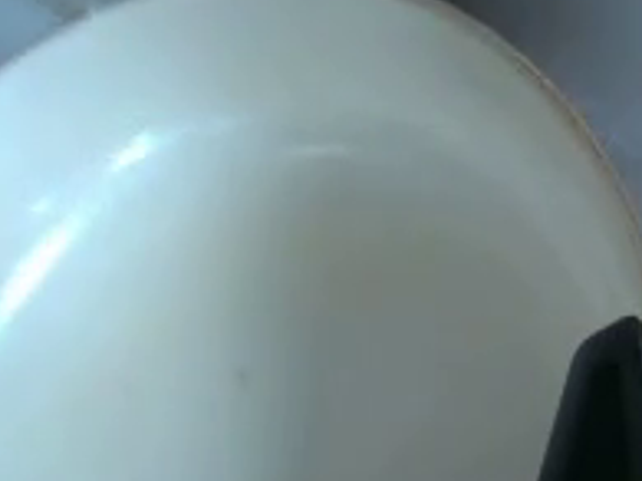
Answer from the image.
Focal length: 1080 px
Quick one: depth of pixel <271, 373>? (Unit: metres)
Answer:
0.174 metres
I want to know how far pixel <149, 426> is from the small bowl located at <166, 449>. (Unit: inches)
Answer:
0.2 inches
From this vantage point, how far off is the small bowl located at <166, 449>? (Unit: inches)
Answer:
7.1 inches
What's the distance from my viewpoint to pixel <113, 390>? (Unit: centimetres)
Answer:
18.4 centimetres
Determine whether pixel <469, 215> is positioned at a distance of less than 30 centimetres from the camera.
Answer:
Yep
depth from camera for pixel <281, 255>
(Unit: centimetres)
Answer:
17.4 centimetres
